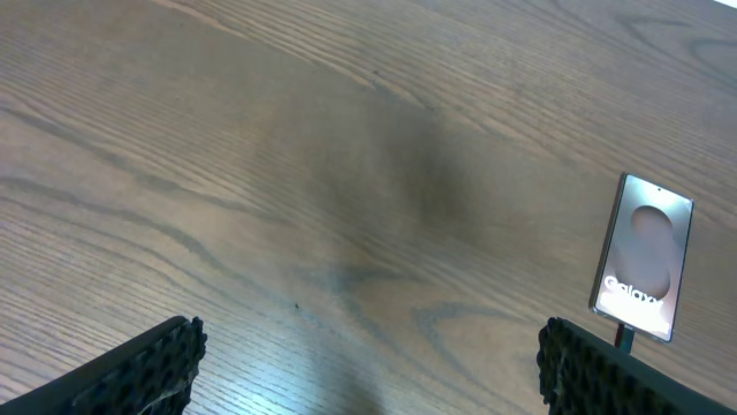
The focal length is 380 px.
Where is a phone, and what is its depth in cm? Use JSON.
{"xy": [636, 292], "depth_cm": 37.2}
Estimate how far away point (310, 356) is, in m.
0.329
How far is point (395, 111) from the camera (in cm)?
41.8
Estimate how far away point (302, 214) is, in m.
0.370
